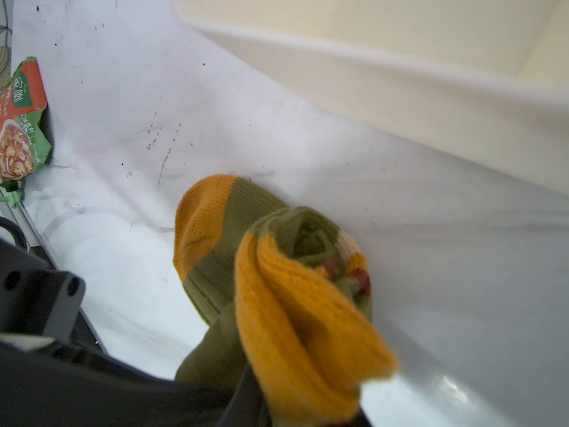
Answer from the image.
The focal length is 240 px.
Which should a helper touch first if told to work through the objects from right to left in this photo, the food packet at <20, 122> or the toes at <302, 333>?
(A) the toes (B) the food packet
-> (A)
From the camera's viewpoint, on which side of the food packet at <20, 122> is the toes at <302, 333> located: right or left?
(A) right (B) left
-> (A)
